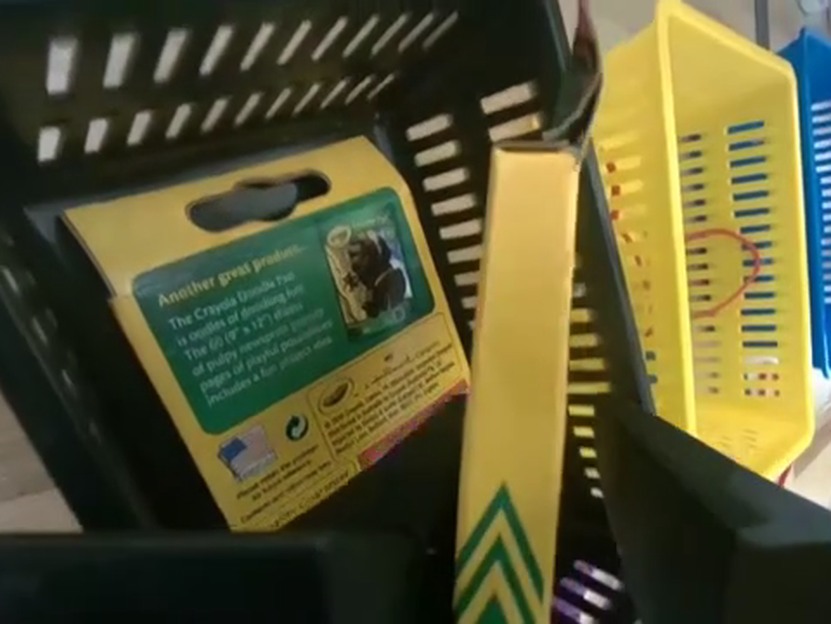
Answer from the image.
Operator: For someone looking through this camera's viewfinder, is the blue basket located at (826, 68) on their right or left?
Robot: right
Operator: Suppose another picture is butted against this photo's left edge. Is the blue basket located at (826, 68) nearer that shared border than the opposite edge?
Robot: no
Operator: To centre the yellow basket located at (696, 123) in the next shot, should the wrist yaw left or right?
Robot: right
